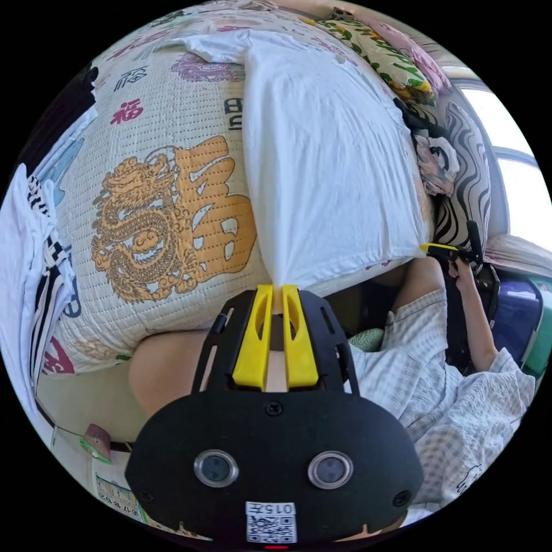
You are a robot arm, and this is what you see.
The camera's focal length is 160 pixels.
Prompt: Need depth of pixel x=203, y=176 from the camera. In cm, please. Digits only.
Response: 14.1

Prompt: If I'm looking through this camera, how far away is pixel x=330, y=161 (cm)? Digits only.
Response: 19.9

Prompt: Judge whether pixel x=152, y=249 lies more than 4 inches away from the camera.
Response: Yes.

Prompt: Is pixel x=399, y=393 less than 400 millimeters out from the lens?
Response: Yes.

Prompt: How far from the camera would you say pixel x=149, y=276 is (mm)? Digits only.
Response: 132

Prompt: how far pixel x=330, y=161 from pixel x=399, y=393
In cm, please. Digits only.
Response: 39.0

